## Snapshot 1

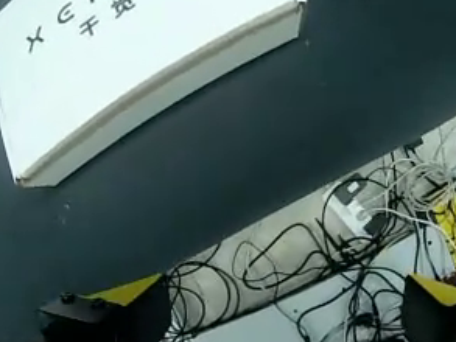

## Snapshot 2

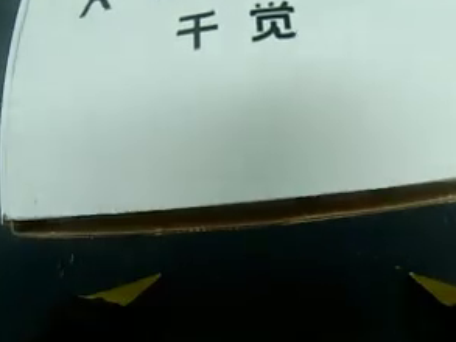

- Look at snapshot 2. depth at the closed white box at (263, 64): 9.3 cm
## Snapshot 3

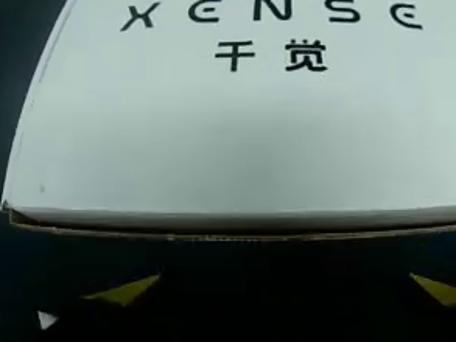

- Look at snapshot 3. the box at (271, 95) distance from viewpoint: 10.9 cm
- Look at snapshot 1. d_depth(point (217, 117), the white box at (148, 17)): 3.5 cm
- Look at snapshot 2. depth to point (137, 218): 10.0 cm
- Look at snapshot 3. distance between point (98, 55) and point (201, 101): 5.1 cm
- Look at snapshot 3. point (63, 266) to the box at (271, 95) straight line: 12.2 cm
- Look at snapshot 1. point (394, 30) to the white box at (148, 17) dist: 15.6 cm
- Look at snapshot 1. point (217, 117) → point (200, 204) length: 5.3 cm
